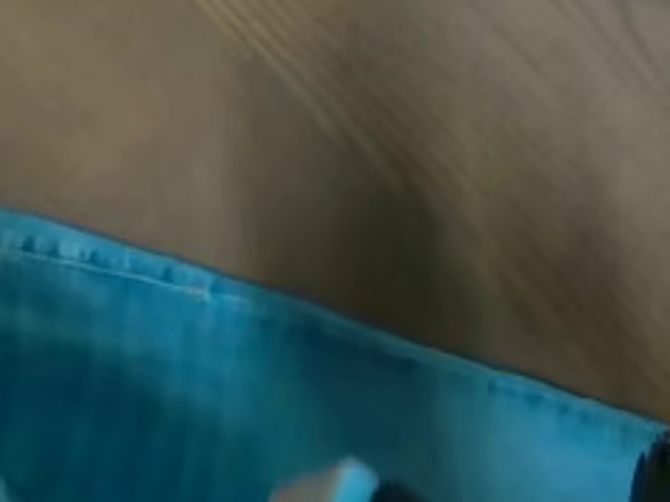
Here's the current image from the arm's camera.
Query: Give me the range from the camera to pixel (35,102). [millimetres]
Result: 504 mm
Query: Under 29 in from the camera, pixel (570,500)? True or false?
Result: True
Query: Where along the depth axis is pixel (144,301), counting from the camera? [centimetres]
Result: 49.3 cm
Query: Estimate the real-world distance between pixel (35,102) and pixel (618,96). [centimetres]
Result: 39.0 cm
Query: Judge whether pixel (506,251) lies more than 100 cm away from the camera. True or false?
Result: False
